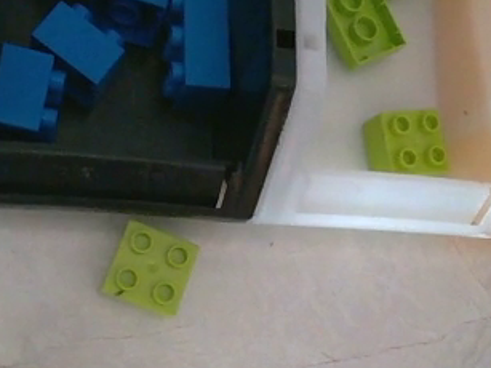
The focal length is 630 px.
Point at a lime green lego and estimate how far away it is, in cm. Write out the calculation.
Location: (152, 266)
Opposite edges: (138, 304), (165, 233)
Apparent size = √((165 - 138)² + (304 - 233)²) = 76 px
Real size ≈ 3.1 cm
Depth = focal length · real size / apparent size = 630 · 3.1 / 76 = 25.7 cm
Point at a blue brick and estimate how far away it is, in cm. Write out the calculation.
Location: (88, 53)
Opposite edges: (42, 23), (108, 76)
Apparent size = √((108 - 42)² + (76 - 23)²) = 85 px
Real size ≈ 3.2 cm
Depth = focal length · real size / apparent size = 630 · 3.2 / 85 = 23.7 cm
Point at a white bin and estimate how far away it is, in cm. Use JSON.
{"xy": [487, 55], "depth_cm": 29.2}
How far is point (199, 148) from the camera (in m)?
0.282
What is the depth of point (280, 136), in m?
0.233
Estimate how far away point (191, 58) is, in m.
0.256
